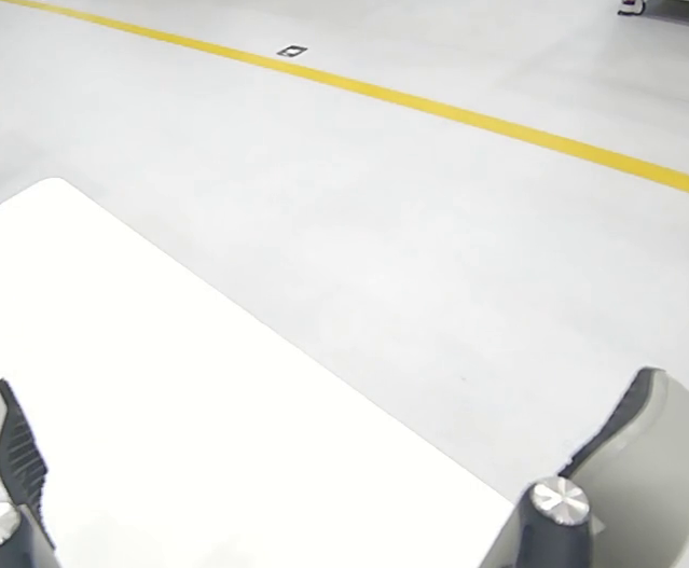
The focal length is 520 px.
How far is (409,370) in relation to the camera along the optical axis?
1.226 m

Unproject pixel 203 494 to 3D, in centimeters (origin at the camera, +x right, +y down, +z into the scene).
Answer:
(-11.7, 16.9, 39.7)

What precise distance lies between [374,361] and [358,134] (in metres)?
1.069

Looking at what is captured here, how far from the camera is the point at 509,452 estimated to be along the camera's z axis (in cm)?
105.8

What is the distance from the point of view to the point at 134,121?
2.128 metres

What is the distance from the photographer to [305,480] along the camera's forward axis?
0.400 m

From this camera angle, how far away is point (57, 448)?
0.430 m

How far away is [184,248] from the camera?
1556 mm

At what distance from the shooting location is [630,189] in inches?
66.47

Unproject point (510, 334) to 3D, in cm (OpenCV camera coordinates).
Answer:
(40.1, 11.8, 128.9)

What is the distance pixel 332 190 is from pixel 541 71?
1.195 m

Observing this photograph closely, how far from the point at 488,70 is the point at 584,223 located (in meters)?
1.062

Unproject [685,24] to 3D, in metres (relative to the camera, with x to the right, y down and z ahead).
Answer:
(1.633, -1.254, 2.619)

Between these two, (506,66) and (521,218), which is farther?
(506,66)

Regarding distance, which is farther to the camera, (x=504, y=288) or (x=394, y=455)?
(x=504, y=288)

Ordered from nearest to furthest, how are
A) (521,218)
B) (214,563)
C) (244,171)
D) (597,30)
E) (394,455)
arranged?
(214,563)
(394,455)
(521,218)
(244,171)
(597,30)

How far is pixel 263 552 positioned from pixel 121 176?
5.852 feet

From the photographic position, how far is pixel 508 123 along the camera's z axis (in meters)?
2.008

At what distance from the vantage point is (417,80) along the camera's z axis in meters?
2.295

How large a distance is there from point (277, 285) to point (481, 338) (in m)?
0.562

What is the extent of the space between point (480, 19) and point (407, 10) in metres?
0.391

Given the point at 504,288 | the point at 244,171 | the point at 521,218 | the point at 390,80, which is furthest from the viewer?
the point at 390,80

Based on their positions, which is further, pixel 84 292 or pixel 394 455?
pixel 84 292
